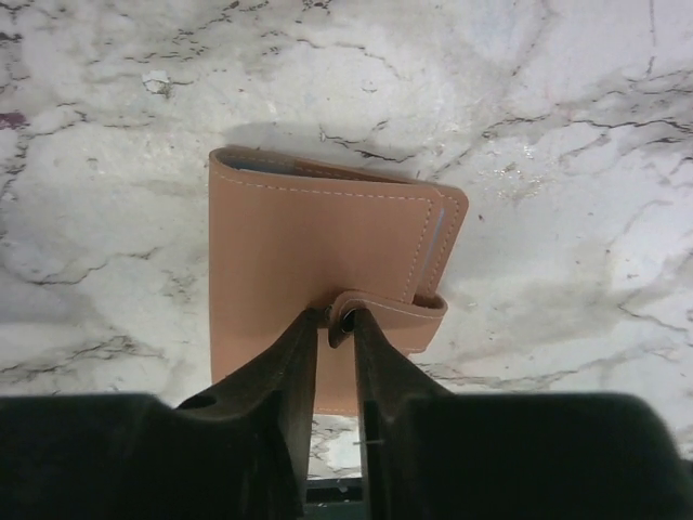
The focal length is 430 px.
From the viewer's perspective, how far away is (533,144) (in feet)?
0.44

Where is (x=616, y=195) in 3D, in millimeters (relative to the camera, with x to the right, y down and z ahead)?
(92, -23, 144)

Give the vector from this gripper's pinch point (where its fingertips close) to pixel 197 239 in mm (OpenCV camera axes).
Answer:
(-48, -28, 1)

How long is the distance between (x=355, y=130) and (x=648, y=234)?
0.11 meters

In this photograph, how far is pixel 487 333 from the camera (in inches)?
7.10

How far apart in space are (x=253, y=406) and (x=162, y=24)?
0.10 metres

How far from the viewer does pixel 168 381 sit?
0.19m

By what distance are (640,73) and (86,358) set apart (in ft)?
0.75

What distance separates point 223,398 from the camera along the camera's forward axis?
0.242 ft

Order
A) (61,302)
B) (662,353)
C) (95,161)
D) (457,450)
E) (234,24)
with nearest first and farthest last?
(457,450), (234,24), (95,161), (61,302), (662,353)

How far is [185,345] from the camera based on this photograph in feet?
0.59

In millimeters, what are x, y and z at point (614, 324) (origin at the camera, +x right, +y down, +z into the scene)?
(113, 26, 179)

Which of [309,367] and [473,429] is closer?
[473,429]

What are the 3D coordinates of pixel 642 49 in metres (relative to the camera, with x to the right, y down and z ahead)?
(0.082, -0.060, 0.118)

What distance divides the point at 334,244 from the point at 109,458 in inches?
4.13

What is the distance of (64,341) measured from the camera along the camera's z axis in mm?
177

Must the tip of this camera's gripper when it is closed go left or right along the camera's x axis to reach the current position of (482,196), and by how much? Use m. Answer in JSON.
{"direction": "right", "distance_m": 0.051}

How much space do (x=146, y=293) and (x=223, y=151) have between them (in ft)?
0.23

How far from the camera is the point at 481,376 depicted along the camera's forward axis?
0.20 meters

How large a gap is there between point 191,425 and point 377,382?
0.154ft

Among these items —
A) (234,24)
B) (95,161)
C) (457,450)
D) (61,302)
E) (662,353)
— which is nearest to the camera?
(457,450)

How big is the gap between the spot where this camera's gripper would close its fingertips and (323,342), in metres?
0.01

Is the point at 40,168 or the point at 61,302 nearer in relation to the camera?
the point at 40,168

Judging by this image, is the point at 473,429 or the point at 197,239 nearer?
the point at 473,429

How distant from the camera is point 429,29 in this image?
11.4 centimetres

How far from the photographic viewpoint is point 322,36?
114mm

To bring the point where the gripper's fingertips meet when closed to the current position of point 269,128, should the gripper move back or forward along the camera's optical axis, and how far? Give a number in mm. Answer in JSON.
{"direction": "back", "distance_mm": 21}
